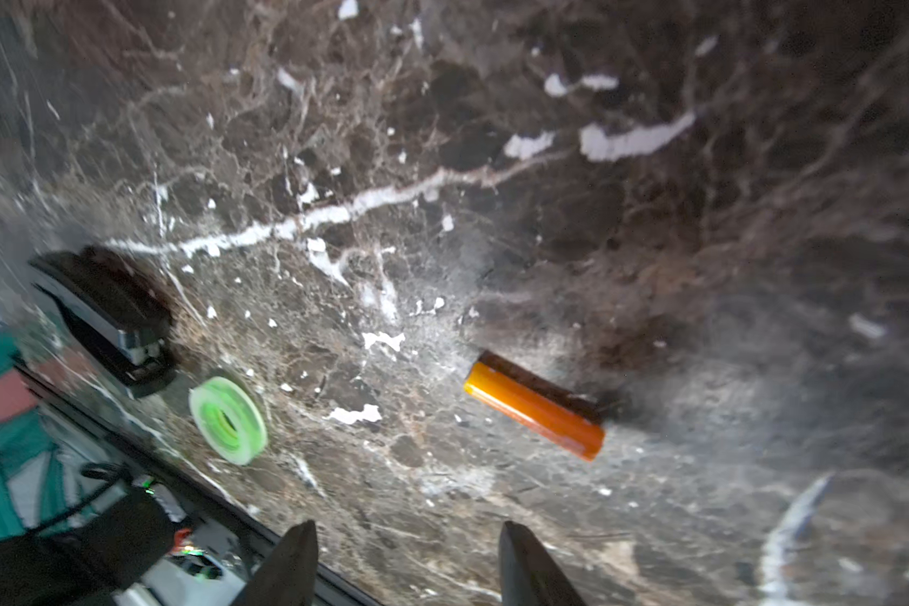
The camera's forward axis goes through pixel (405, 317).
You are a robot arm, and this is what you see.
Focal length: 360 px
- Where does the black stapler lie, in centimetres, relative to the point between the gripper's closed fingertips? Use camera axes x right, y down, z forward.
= (-15.5, -6.0, 9.9)
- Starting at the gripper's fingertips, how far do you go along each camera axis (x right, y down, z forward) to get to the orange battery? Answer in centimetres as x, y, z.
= (2.8, -3.6, 2.1)
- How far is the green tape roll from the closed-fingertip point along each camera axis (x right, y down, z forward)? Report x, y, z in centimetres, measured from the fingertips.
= (-8.8, -0.2, 10.7)
